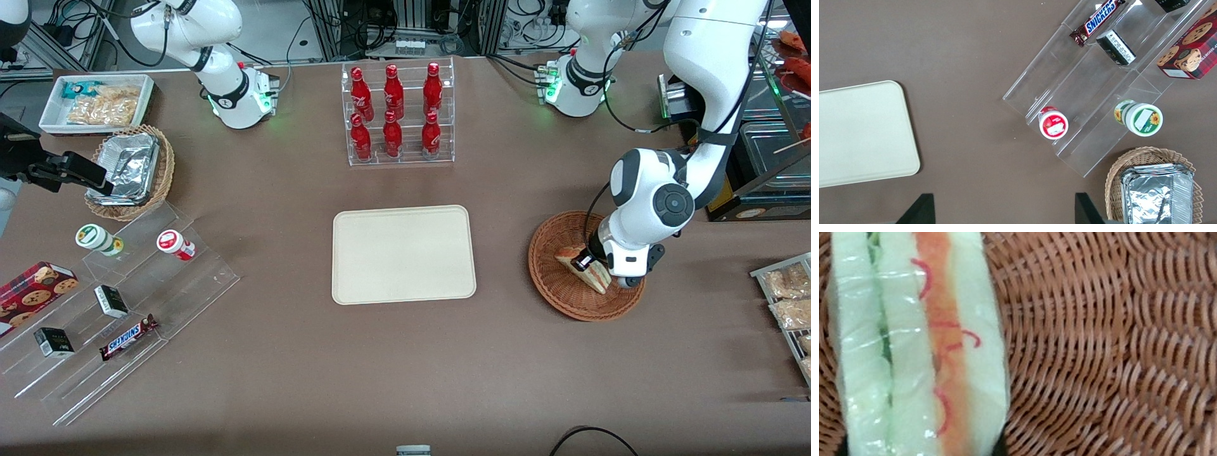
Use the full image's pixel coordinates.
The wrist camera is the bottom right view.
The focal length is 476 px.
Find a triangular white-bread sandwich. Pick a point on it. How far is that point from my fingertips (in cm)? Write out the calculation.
Where the fingertips would meet: at (929, 446), depth ~ 16.3 cm
Triangular white-bread sandwich: at (918, 362), depth ~ 13.6 cm
Forward = object depth - fingertip depth = 13.6 - 16.3 = -2.7 cm
Right of the fingertips ~ -0.1 cm
Down from the fingertips ~ -3.3 cm
Straight-line distance = sqrt(forward**2 + right**2 + down**2) = sqrt((-2.7)**2 + (-0.1)**2 + (-3.3)**2) = 4.3 cm
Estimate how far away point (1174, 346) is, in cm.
20.3
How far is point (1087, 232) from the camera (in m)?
0.21
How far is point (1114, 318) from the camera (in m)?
0.22
